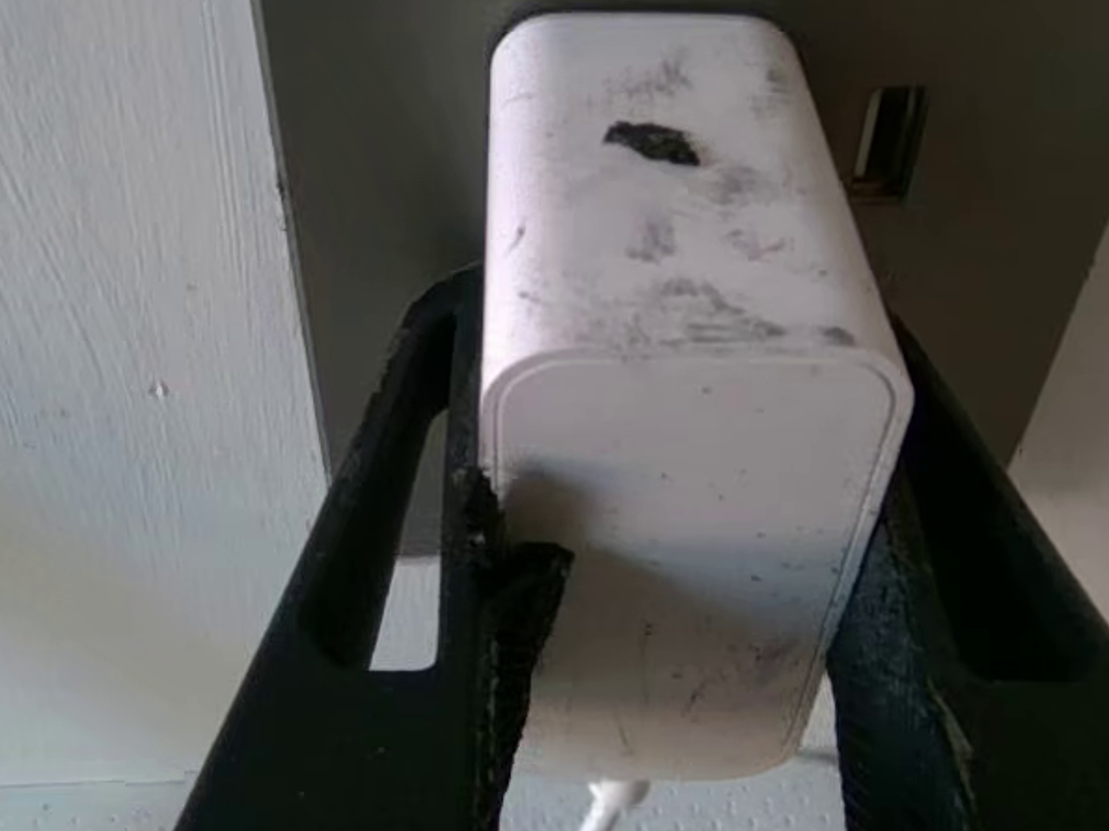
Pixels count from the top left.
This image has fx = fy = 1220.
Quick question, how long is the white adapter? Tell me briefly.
Estimated 7.2 centimeters.
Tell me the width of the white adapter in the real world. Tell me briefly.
Something like 3.0 centimeters.
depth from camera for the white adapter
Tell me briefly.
It's roughly 8.5 centimeters from the lens.
